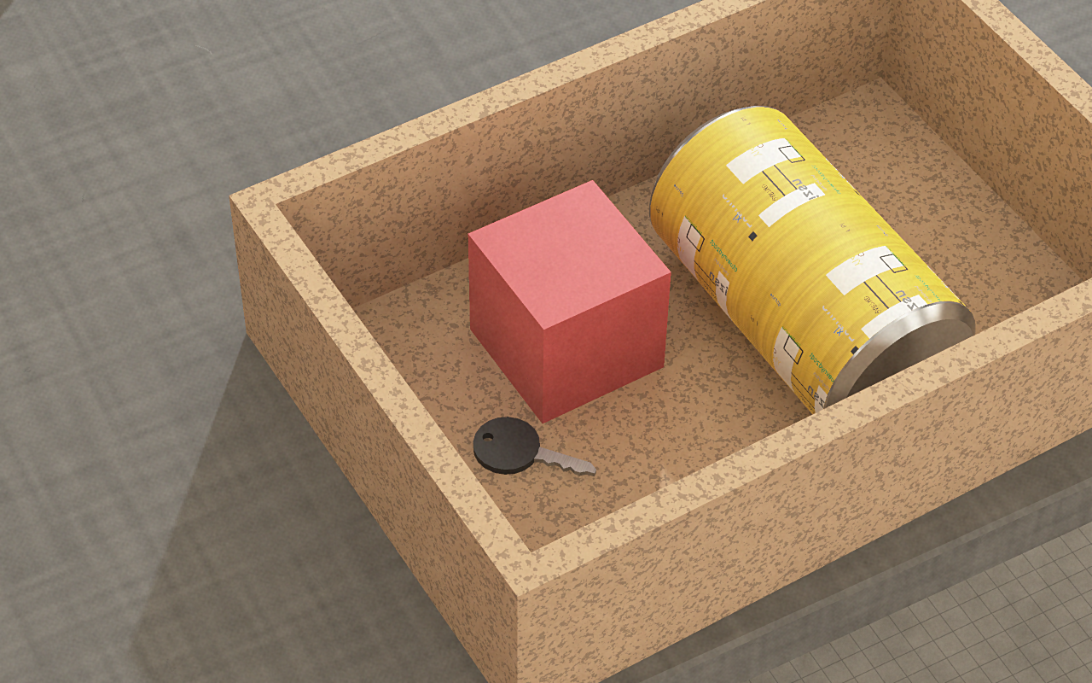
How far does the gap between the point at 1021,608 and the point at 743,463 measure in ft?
3.83

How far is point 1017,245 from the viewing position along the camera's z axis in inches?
37.71

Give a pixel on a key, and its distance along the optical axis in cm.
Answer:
(519, 449), 88.6 cm

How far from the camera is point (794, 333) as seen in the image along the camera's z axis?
86.5 centimetres

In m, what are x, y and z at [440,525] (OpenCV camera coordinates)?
(-0.035, 0.060, 0.804)

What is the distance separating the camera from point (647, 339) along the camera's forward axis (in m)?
0.90

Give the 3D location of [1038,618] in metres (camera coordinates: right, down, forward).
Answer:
(0.382, 0.215, 1.905)

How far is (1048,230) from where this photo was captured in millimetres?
953

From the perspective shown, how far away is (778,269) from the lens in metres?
0.87

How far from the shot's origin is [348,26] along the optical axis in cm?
104.0

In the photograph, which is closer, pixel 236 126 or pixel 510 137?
pixel 510 137

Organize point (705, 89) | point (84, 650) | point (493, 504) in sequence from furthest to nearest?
point (705, 89), point (84, 650), point (493, 504)

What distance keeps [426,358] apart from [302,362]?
0.06 metres

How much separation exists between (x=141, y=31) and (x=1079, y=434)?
42.4cm

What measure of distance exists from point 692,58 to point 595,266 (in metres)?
0.11

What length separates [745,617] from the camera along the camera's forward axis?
0.85 m

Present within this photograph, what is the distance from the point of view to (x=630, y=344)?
0.89 m

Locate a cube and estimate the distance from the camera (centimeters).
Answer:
[568,300], 86.6 centimeters
